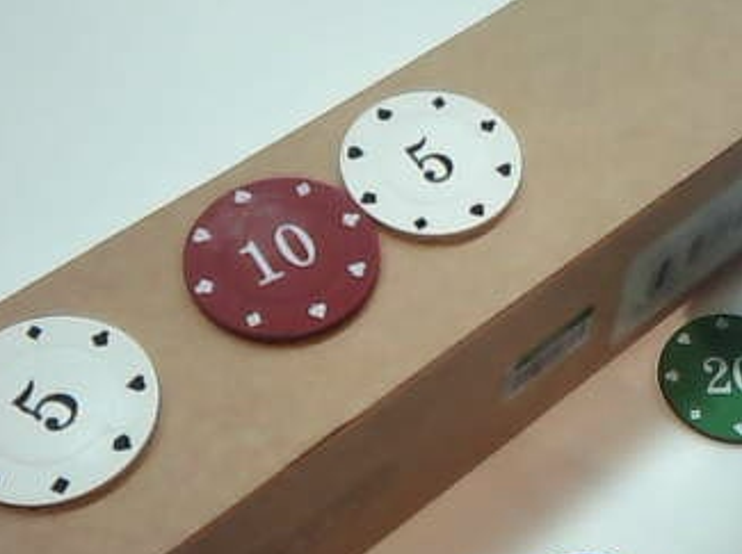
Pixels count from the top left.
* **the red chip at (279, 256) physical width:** 38 mm
